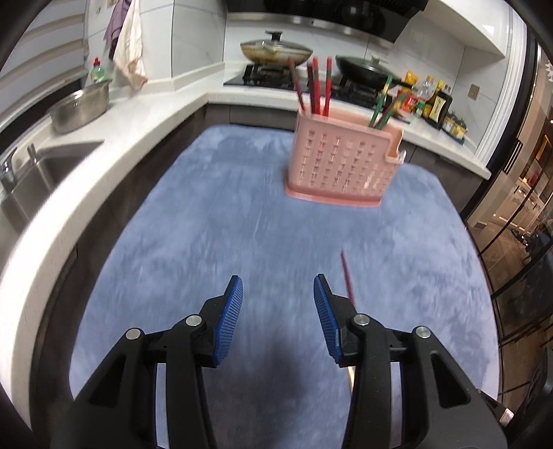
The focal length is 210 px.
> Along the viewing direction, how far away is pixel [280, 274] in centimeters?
roughly 26.1cm
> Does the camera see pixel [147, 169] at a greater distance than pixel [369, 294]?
yes
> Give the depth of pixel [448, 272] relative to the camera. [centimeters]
roughly 28.5cm
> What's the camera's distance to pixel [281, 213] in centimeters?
roughly 32.8cm
